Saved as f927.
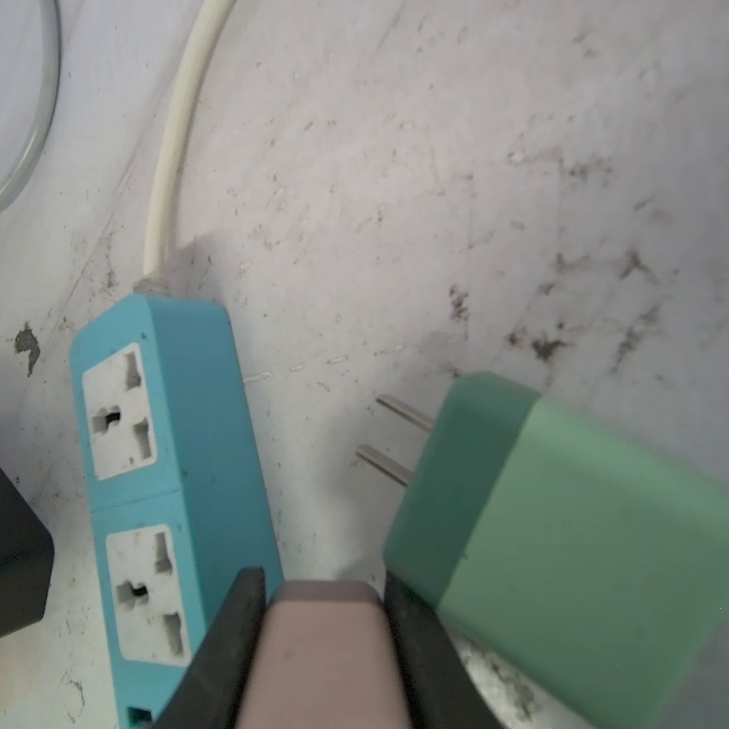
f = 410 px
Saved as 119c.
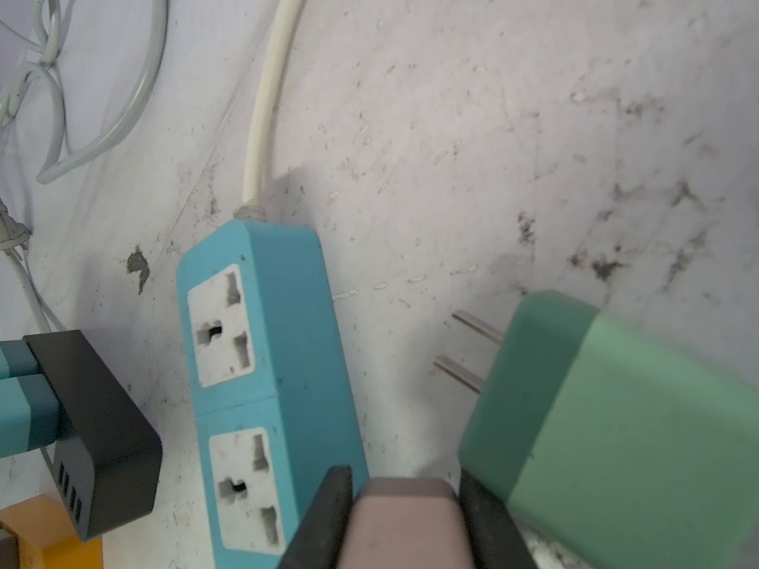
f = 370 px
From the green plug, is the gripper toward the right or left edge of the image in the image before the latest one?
left
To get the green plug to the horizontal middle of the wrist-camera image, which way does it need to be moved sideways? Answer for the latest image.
left
